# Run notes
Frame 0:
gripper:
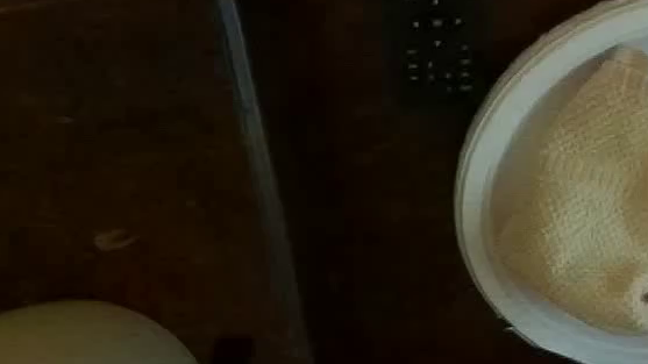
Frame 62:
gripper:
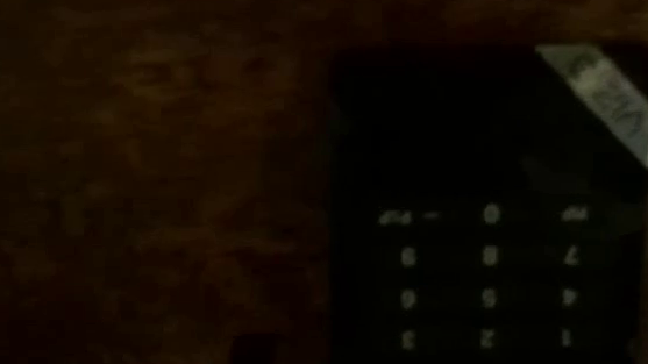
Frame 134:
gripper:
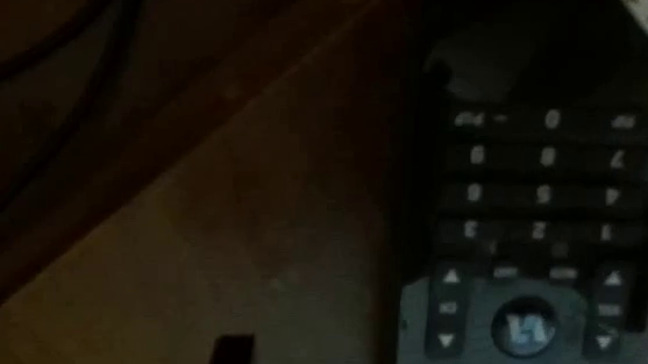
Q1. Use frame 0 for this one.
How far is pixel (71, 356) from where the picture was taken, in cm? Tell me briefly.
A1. Somewhere near 42.8cm.

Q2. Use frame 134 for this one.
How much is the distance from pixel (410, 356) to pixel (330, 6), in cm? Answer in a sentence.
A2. My estimate is 7.6cm.

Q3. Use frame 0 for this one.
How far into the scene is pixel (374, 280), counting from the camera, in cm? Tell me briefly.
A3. About 61.5cm from the camera.

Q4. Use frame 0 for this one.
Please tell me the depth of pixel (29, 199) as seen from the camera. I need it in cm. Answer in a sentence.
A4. It's roughly 47.9cm from the lens.

